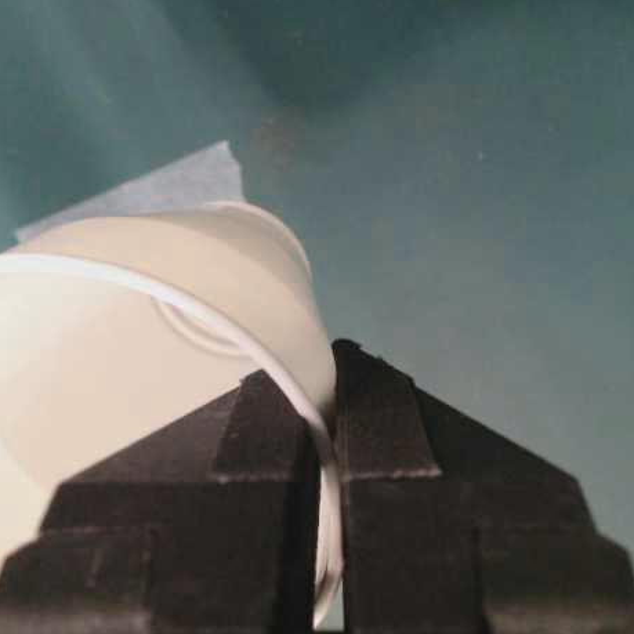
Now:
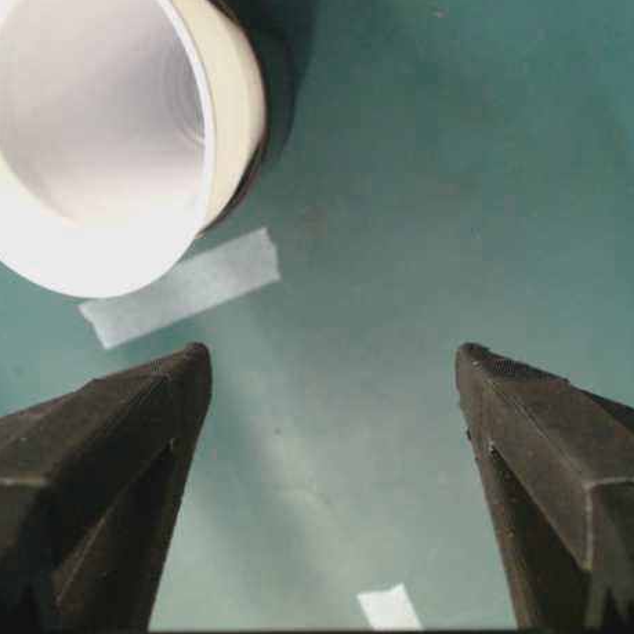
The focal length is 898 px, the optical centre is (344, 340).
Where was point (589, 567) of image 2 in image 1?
on the gripper
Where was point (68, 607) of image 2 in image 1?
on the gripper
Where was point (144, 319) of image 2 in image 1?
hidden
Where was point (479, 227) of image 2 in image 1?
[479, 148]
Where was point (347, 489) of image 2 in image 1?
hidden
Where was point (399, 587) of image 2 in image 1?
hidden
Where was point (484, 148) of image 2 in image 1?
[484, 50]
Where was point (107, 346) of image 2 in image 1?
hidden
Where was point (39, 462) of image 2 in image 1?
on the gripper
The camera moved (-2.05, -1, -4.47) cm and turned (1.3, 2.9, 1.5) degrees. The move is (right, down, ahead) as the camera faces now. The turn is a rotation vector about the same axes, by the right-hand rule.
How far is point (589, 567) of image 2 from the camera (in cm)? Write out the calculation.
In image 1: it moves with the camera, so can't triangulate
Depth ≈ 9.3 cm
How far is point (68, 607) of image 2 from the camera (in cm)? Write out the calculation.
In image 1: it moves with the camera, so can't triangulate
Depth ≈ 11.6 cm
